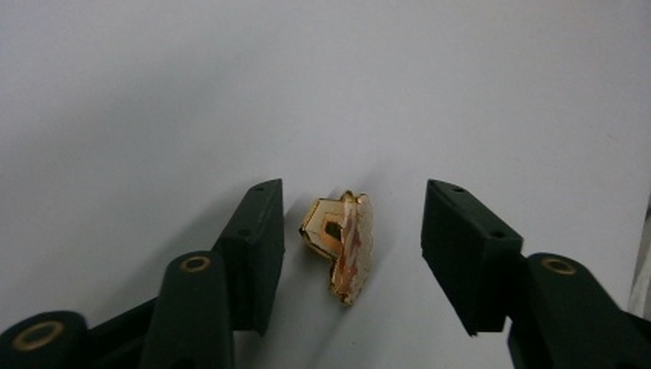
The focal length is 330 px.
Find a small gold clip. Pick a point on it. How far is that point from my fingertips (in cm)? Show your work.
Where the fingertips would meet: at (354, 206), depth ≈ 11.4 cm
Small gold clip: at (344, 245), depth ≈ 11.5 cm
Ahead = object depth - fingertip depth = 11.5 - 11.4 = 0.1 cm
Right of the fingertips ≈ -0.3 cm
Down from the fingertips ≈ 1.3 cm
Straight-line distance = √(ahead² + right² + down²) = √(0.1² + (-0.3)² + 1.3²) = 1.3 cm
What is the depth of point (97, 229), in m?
0.10
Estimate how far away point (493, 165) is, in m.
0.16
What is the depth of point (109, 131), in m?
0.11
